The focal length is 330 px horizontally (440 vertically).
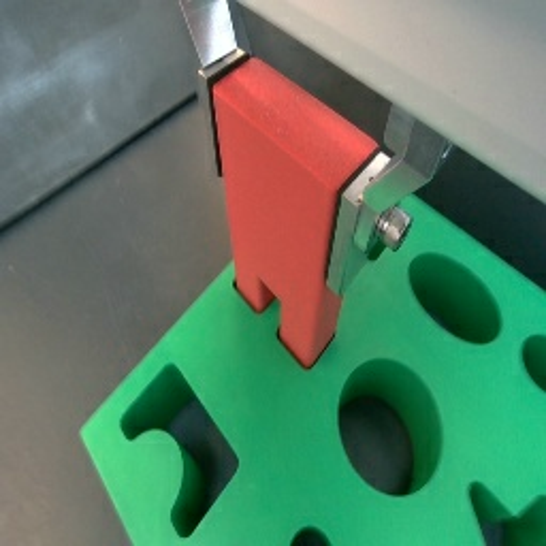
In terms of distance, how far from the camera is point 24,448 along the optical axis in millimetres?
230

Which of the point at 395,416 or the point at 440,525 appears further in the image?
the point at 395,416

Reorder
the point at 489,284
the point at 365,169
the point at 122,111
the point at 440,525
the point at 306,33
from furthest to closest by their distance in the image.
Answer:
the point at 122,111
the point at 489,284
the point at 440,525
the point at 365,169
the point at 306,33

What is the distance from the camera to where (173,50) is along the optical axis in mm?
363

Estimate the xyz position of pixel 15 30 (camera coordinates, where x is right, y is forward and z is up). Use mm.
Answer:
(-235, 310, 170)

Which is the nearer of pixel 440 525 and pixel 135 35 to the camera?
pixel 440 525

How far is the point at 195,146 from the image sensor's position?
13.54 inches

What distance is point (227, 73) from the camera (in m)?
0.13

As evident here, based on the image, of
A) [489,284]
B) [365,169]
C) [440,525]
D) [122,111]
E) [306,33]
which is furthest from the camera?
[122,111]

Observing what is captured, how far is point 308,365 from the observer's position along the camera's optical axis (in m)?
0.18

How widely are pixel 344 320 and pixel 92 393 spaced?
18.6 centimetres

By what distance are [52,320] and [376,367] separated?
0.25 m

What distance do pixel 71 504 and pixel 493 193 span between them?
1.092 feet

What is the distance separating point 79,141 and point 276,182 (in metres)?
0.29

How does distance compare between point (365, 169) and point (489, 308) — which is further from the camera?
point (489, 308)

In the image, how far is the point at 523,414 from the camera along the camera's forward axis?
17.0 cm

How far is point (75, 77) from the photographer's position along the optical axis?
329mm

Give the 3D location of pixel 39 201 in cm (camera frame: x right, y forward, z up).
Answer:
(-22.2, 32.3, 5.2)

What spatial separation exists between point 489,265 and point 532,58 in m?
0.18

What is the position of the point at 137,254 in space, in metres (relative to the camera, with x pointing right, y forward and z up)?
(-0.114, 0.292, 0.012)

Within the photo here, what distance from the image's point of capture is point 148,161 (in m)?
0.34

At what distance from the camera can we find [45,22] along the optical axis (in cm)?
31.8

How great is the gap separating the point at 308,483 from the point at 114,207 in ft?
0.85
